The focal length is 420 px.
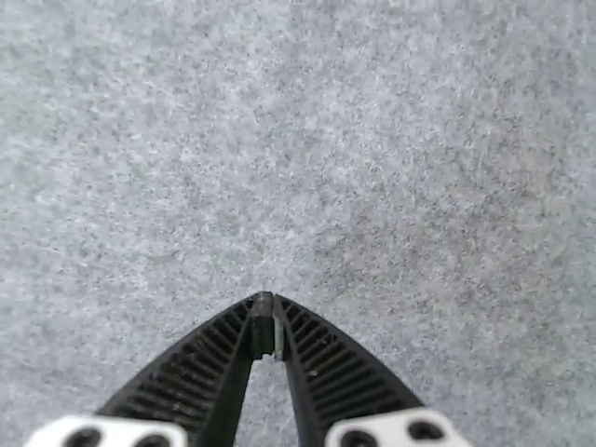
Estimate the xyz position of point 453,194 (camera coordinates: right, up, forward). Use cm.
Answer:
(6.1, 0.9, 15.7)

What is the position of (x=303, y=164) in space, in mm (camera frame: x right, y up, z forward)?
(6, 20, 154)

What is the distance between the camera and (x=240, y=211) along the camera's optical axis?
0.508 ft

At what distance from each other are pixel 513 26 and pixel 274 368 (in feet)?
0.502

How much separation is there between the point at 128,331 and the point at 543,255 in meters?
0.158

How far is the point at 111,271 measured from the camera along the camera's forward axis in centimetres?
15.5

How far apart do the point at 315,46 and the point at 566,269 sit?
12.6cm

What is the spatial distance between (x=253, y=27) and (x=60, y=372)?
0.143 metres

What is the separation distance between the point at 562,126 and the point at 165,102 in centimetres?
14.5

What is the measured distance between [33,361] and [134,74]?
11.1 cm

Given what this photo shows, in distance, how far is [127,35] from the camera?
14.8 cm

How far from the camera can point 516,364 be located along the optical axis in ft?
0.539

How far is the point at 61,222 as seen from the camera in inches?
6.01

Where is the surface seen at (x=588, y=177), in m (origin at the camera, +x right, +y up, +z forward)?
(0.113, 0.016, 0.160)

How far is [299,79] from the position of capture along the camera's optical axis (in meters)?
0.152

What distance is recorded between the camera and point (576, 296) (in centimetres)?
16.3

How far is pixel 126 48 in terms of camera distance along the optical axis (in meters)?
0.148

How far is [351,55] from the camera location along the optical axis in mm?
152
